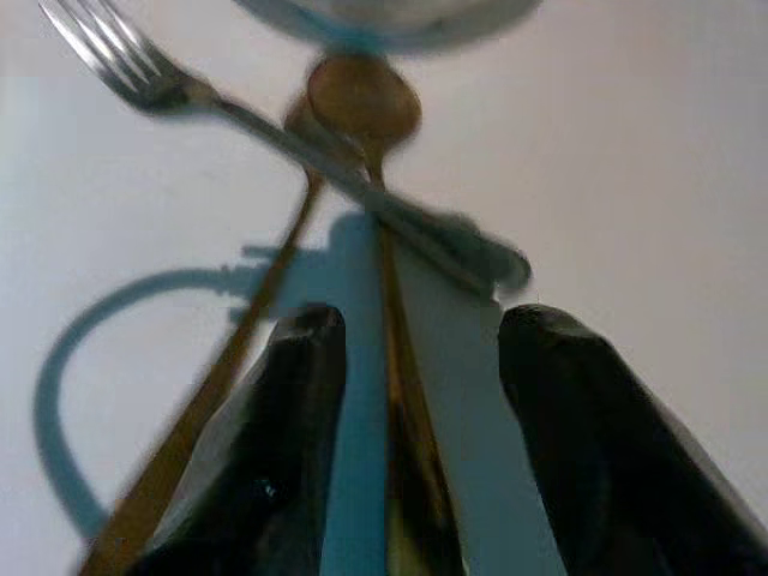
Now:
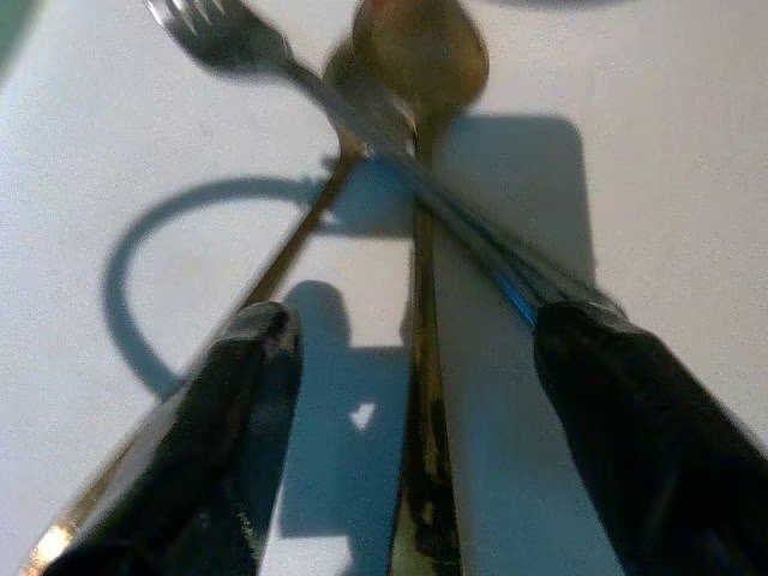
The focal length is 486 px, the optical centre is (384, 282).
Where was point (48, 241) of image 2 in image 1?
[43, 320]
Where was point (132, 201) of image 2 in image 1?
[117, 268]
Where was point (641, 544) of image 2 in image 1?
on the gripper
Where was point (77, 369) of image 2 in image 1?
[99, 424]
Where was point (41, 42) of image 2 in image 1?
out of view
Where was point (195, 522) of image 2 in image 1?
on the gripper
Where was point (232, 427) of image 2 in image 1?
on the gripper
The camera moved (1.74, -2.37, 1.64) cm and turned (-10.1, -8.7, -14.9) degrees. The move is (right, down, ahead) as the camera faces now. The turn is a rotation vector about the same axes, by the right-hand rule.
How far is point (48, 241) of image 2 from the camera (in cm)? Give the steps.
Same point in image 1: (43, 320)
Lens distortion: small
Without the rotation = (43, 320) rotated by (10.1, 8.7, 14.9) degrees = (150, 162)
Shift in x = 150 − 48 = 102 px
Pixels from centre = 150 − 384 = -234 px
Depth = (focal length × move right − pixels from centre × move ahead) ÷ shift = (486 × 1.74 − (-234) × 1.64) ÷ 102 = (845.64 − (-383.76)) ÷ 102 = 1229.4 ÷ 102 = 12.1 cm
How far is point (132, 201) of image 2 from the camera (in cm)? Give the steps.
Same point in image 1: (117, 268)
Lens distortion: small
Without the rotation = (117, 268) rotated by (10.1, 8.7, 14.9) degrees = (222, 128)
Shift in x = 222 − 132 = 90 px
Pixels from centre = 222 − 384 = -162 px
Depth = (focal length × move right − pixels from centre × move ahead) ÷ shift = (486 × 1.74 − (-162) × 1.64) ÷ 90 = (845.64 − (-265.68)) ÷ 90 = 1111.32 ÷ 90 = 12.3 cm
